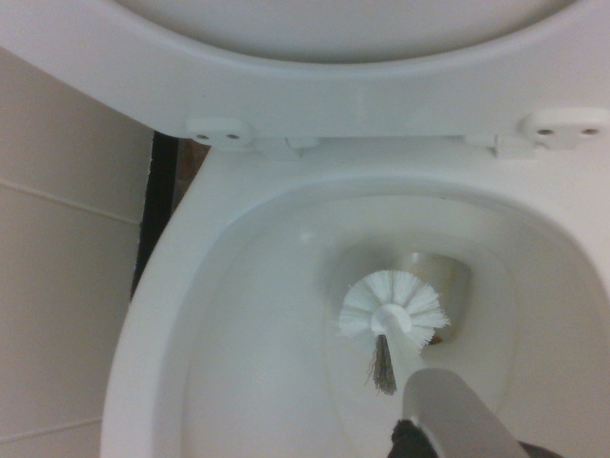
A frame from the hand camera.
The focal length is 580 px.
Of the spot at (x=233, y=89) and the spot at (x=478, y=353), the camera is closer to the spot at (x=233, y=89).
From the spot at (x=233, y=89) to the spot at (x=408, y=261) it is 34.2 cm.
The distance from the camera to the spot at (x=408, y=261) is 58.5 cm.
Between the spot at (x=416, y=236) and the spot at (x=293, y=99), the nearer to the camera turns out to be the spot at (x=293, y=99).
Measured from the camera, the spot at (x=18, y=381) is 59.5 cm away.
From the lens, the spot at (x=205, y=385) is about 44.1 cm away.
